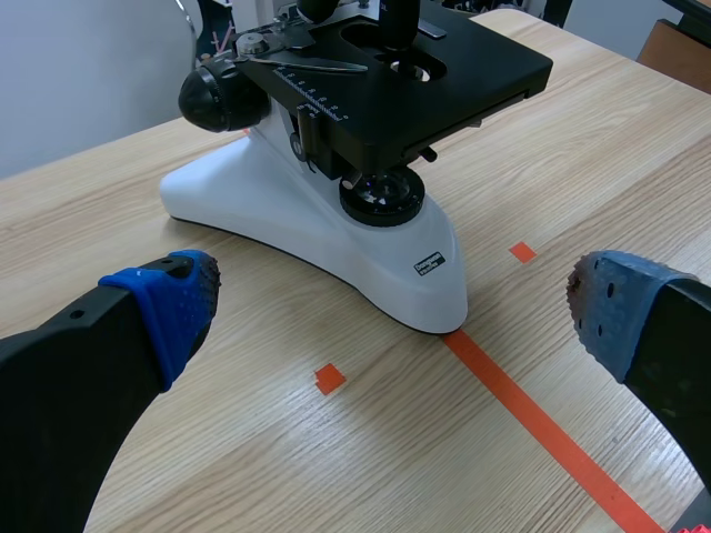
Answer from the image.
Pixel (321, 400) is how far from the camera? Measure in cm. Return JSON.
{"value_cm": 31.8}
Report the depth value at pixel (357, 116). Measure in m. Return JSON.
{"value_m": 0.224}
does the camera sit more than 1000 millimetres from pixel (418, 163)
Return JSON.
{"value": false}
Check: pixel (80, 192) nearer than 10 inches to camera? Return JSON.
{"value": false}
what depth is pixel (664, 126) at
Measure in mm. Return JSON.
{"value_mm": 542}
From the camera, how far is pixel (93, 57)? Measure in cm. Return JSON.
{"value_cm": 118.9}
